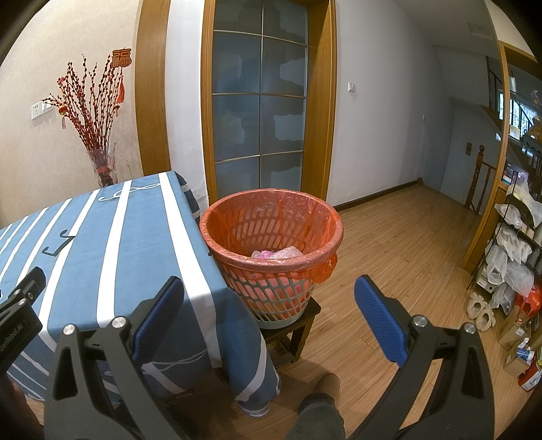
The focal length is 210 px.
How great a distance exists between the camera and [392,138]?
2.078 m

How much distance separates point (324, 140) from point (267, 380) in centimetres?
163.7

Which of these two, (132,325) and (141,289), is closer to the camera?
(132,325)

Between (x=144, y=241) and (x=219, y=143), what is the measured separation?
50.20 inches

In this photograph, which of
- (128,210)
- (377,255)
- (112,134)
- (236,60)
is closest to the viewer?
(128,210)

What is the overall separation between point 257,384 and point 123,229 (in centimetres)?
41.7

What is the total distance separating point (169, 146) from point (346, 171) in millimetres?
1551

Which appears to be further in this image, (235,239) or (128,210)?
(235,239)

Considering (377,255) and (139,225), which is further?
(377,255)

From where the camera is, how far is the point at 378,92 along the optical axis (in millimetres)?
1625

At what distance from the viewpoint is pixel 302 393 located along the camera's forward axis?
0.645 metres

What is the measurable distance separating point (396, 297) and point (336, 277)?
0.430 metres

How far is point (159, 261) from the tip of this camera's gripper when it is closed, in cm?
22.0

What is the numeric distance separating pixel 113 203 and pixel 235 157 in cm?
119.9

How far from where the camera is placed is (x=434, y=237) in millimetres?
1649

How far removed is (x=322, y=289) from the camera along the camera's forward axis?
1.183 meters

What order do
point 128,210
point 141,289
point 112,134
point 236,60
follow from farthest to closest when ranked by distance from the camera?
point 236,60, point 112,134, point 128,210, point 141,289

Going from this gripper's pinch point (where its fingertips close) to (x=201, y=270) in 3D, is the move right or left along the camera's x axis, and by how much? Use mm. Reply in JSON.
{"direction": "left", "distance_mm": 94}

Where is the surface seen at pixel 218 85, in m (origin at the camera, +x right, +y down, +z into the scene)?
(-0.359, -0.947, 1.202)

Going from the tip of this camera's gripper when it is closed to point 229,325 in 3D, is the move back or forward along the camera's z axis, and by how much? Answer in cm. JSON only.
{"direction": "forward", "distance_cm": 13.9}

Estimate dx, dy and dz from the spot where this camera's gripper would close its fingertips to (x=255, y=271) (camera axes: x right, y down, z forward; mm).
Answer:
(-22, 40, 174)

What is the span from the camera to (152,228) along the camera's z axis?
0.350 metres

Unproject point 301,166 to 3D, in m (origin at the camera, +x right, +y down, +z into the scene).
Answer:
(0.300, -0.513, 1.915)

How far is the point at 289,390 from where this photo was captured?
65.7 centimetres

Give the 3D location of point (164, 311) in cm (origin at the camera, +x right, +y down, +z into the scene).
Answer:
(-4.9, 4.2, 8.2)

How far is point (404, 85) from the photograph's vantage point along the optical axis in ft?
5.910

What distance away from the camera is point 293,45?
1.275 meters
